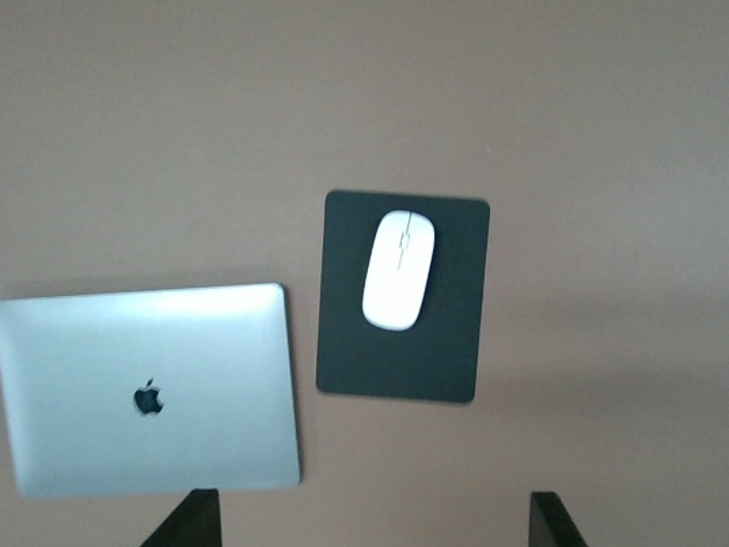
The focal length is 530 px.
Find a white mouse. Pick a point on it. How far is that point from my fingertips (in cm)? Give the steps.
Where the fingertips would meet: pixel (374, 518), depth ≈ 16.4 cm
White mouse: pixel (401, 255), depth ≈ 50.7 cm
Ahead = object depth - fingertip depth = 50.7 - 16.4 = 34.3 cm
Right of the fingertips ≈ 0.4 cm
Down from the fingertips ≈ -12.3 cm
Distance = sqrt(ahead^2 + right^2 + down^2) = sqrt(34.3^2 + 0.4^2 + (-12.3)^2) = 36.4 cm
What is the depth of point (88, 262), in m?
0.537
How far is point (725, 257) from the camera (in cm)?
52.5
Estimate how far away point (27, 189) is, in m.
0.530
